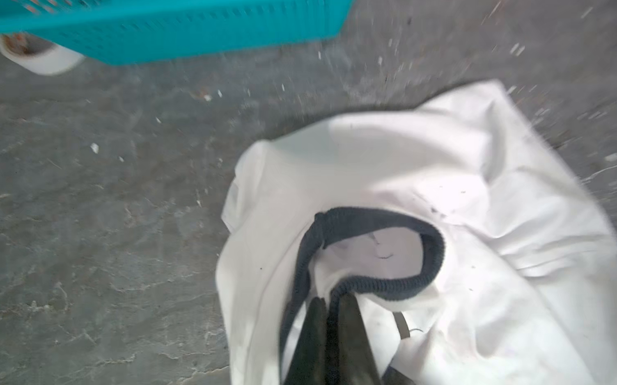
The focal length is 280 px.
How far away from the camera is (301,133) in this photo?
0.297 m

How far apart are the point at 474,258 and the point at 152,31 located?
14.11 inches

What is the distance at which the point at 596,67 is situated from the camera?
0.936 ft

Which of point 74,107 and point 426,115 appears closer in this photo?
point 426,115

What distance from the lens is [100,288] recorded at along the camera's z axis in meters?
0.295

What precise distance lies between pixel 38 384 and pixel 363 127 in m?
0.370

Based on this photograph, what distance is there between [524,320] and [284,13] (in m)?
0.334

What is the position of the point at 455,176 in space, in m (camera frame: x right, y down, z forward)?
(0.132, -0.013, 0.234)

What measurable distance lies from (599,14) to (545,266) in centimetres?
31.8

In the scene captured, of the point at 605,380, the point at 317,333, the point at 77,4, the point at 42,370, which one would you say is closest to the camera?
the point at 317,333

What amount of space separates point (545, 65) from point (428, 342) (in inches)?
12.65

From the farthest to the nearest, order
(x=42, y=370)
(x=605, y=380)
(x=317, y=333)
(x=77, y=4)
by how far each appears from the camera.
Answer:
(x=77, y=4), (x=42, y=370), (x=605, y=380), (x=317, y=333)

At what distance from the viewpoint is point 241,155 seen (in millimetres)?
307

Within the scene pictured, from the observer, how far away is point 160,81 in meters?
0.332

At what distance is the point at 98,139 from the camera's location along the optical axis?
326 mm

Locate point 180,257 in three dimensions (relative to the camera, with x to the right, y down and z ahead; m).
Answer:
(-0.124, 0.058, 0.293)

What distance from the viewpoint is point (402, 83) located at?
11.97 inches

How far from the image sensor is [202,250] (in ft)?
0.958

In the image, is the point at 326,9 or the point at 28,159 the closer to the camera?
the point at 326,9

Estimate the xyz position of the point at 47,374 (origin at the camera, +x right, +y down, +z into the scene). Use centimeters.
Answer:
(-23.0, 14.9, 28.5)

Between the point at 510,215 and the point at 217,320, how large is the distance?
0.941ft

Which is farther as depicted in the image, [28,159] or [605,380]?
[28,159]

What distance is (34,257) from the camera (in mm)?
307
